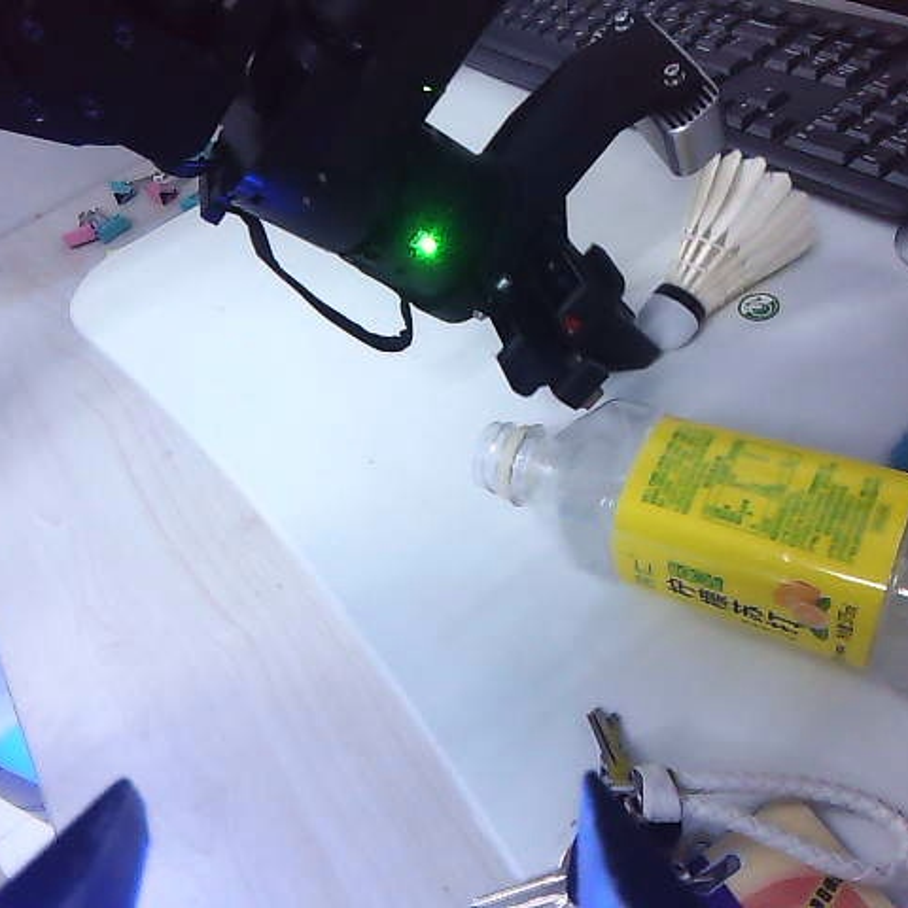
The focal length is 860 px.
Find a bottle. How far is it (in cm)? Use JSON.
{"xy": [838, 557], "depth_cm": 25.5}
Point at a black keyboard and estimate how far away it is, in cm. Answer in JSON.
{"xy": [880, 114], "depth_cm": 43.5}
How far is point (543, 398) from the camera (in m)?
0.41
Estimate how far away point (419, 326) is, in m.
0.46
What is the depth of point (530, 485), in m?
0.34
